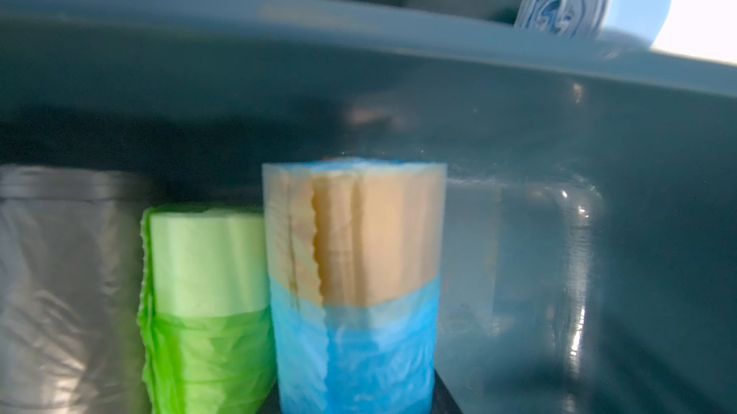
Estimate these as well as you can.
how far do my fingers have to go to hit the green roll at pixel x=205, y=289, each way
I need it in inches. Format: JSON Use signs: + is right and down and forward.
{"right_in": -1.5, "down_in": -1.5, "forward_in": -0.2}
